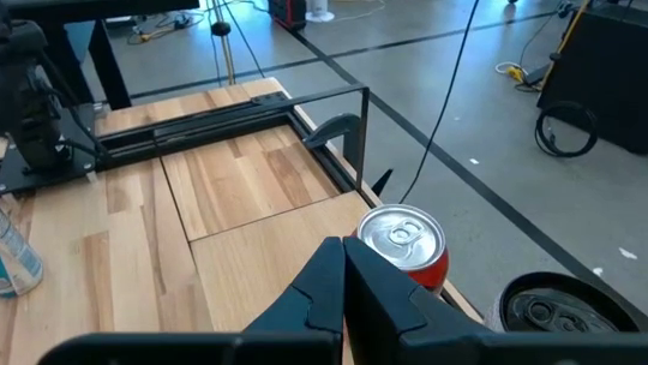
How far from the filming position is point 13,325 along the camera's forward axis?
14.73 inches

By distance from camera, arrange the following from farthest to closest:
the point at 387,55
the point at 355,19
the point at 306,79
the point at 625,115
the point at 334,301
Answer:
the point at 355,19 → the point at 387,55 → the point at 306,79 → the point at 625,115 → the point at 334,301

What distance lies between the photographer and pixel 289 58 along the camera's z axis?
3.020 m

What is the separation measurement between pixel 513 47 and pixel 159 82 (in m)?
2.722

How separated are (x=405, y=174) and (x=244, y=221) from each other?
1506 mm

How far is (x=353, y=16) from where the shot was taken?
3.774 m

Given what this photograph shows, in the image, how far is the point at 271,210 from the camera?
0.503m

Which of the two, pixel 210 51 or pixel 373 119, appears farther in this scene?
pixel 210 51

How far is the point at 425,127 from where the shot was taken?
2.237m

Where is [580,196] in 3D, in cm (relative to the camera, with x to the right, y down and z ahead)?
(115.2, 6.2, 177.9)

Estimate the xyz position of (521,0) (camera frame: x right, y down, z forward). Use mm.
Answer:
(1999, -1844, 3992)

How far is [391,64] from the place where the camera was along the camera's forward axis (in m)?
2.915

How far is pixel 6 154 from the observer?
1.820ft

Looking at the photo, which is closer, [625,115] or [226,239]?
[226,239]

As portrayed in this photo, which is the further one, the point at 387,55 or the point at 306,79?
the point at 387,55

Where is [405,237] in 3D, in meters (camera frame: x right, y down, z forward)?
(0.050, 0.034, 0.245)

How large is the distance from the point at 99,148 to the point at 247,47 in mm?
2825

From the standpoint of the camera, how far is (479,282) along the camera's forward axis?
1.422 meters

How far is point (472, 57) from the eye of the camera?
117.33 inches

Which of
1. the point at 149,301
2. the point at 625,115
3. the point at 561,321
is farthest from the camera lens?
the point at 625,115

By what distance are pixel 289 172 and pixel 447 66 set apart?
8.595ft

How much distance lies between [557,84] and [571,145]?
1.104ft
